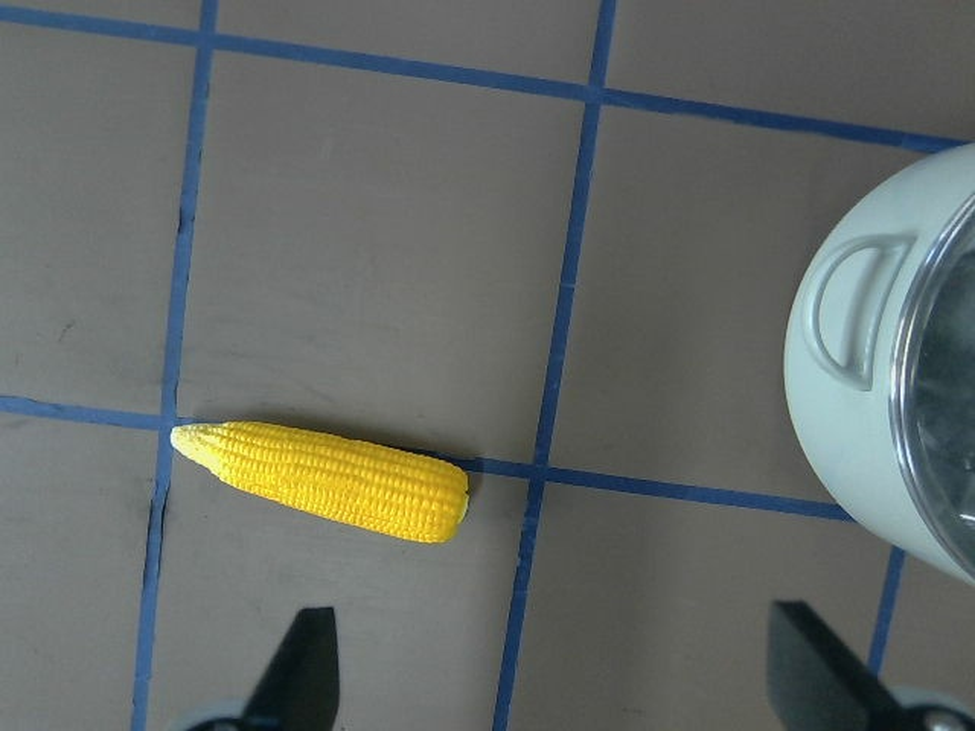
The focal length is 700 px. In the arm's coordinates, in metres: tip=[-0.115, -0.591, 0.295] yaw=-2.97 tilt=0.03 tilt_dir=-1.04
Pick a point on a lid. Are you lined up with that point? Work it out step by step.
Lid: at (933, 396)
Going straight down, the gripper lands at: (515, 420)
Gap right in the image ~ 0.241 m
Gap up in the image ~ 0.017 m
Image right, in the arm's axes = (cos(yaw), sin(yaw)) = (cos(-2.97), sin(-2.97)) = (-0.985, -0.171)
Image up, in the arm's axes = (-sin(yaw), cos(yaw)) = (0.171, -0.985)
Move = gap right * image right + gap up * image up = 0.241 * (-0.985, -0.171) + 0.017 * (0.171, -0.985) = (-0.234, -0.058) m
Goal = tip + move = (-0.115, -0.591) + (-0.234, -0.058) = (-0.349, -0.649) m
Distance to move = sqrt((-0.234)**2 + (-0.058)**2) = 0.241 m
Lined up (within 0.02 m)? 0.241 >= 0.02, so no
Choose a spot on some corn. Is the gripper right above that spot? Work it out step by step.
Corn: at (377, 488)
Going straight down, the gripper lands at: (515, 420)
Gap right in the image ~ -0.082 m
Gap up in the image ~ -0.032 m
Image right, in the arm's axes = (cos(yaw), sin(yaw)) = (cos(-2.97), sin(-2.97)) = (-0.985, -0.171)
Image up, in the arm's axes = (-sin(yaw), cos(yaw)) = (0.171, -0.985)
Move = gap right * image right + gap up * image up = -0.082 * (-0.985, -0.171) + (-0.032) * (0.171, -0.985) = (0.075, 0.046) m
Goal = tip + move = (-0.115, -0.591) + (0.075, 0.046) = (-0.040, -0.545) m
Distance to move = sqrt(0.075**2 + 0.046**2) = 0.088 m
Lined up (within 0.02 m)? 0.088 >= 0.02, so no
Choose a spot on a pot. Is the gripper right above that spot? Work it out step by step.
Pot: at (881, 320)
Going straight down, the gripper lands at: (515, 420)
Gap right in the image ~ 0.163 m
Gap up in the image ~ 0.064 m
Image right, in the arm's axes = (cos(yaw), sin(yaw)) = (cos(-2.97), sin(-2.97)) = (-0.985, -0.171)
Image up, in the arm's axes = (-sin(yaw), cos(yaw)) = (0.171, -0.985)
Move = gap right * image right + gap up * image up = 0.163 * (-0.985, -0.171) + 0.064 * (0.171, -0.985) = (-0.150, -0.091) m
Goal = tip + move = (-0.115, -0.591) + (-0.150, -0.091) = (-0.265, -0.682) m
Distance to move = sqrt((-0.150)**2 + (-0.091)**2) = 0.175 m
Lined up (within 0.02 m)? 0.175 >= 0.02, so no
